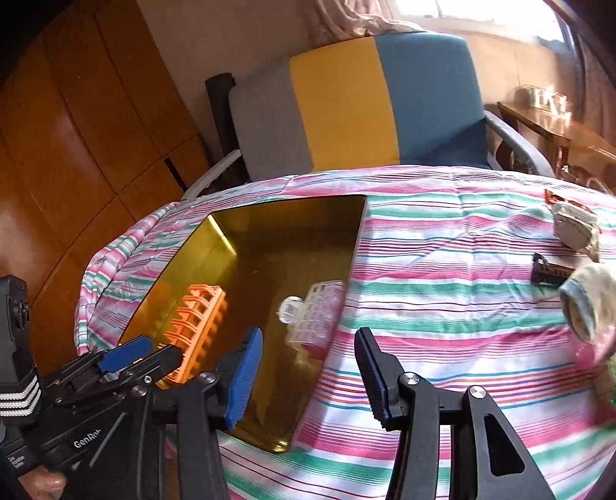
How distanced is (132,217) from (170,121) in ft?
2.214

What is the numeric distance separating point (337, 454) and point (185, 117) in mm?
1782

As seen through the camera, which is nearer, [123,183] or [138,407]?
[138,407]

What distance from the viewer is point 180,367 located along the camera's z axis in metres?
0.222

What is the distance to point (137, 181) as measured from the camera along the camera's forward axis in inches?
38.61

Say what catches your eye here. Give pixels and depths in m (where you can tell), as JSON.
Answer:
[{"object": "orange-brown wrapper scrap", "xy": [554, 198]}, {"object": "striped cloth", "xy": [443, 277], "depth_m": 0.219}]

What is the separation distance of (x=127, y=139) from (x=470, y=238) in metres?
1.502

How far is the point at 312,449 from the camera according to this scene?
147mm

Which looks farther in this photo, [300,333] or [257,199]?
[257,199]

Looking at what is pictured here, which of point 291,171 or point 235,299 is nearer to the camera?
point 235,299

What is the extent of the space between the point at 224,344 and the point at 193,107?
1.649 metres

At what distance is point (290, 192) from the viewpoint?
440 mm

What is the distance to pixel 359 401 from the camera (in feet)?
0.543

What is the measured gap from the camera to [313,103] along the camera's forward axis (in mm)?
787

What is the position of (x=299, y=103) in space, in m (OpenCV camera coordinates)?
(-0.032, -0.696, 0.808)

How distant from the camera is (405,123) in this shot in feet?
2.308

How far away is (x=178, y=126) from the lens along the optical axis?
115.3cm

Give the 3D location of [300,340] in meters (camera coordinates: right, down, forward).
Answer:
(-0.006, 0.057, 0.187)
